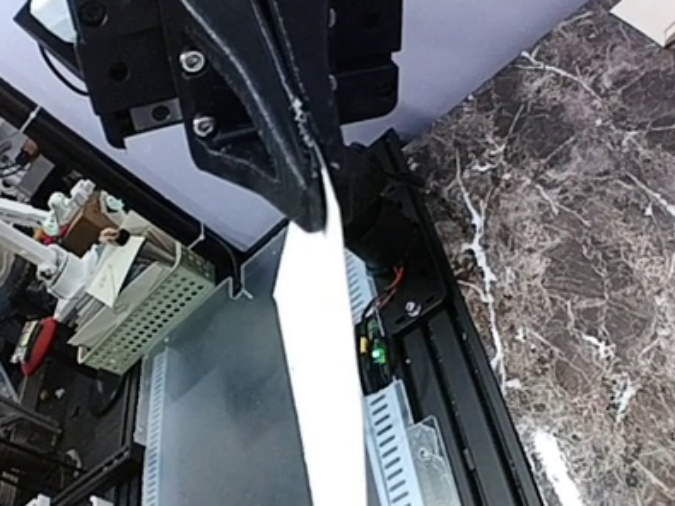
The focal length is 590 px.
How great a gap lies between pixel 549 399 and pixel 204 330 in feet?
1.746

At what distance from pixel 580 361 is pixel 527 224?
0.487 feet

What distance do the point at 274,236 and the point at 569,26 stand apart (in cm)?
47.5

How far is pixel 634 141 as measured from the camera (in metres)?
0.458

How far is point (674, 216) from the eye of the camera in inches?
15.49

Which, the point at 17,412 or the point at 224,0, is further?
the point at 17,412

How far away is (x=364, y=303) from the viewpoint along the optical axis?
1.943ft

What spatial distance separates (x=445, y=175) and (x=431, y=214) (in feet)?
0.167

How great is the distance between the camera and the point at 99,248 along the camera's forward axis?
0.967 metres

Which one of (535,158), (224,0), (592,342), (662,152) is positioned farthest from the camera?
(535,158)

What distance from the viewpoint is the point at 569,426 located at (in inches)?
14.58

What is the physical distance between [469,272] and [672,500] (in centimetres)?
27.7

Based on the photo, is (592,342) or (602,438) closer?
(602,438)

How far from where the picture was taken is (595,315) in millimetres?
402

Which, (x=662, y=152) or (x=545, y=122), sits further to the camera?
(x=545, y=122)

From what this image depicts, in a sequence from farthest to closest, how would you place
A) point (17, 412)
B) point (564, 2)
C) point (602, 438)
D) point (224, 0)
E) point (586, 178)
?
point (17, 412) → point (564, 2) → point (586, 178) → point (602, 438) → point (224, 0)

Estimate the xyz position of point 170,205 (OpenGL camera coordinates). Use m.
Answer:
(-0.229, 0.064, -0.777)

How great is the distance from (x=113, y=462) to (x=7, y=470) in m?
2.249

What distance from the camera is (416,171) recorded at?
0.660 metres

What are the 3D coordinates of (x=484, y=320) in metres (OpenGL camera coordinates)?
(0.122, -0.056, -0.476)

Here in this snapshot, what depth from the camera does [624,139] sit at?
1.531ft

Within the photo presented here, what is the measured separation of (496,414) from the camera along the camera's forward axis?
0.419 m

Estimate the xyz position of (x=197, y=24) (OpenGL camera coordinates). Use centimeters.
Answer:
(-3.3, 5.4, -12.9)
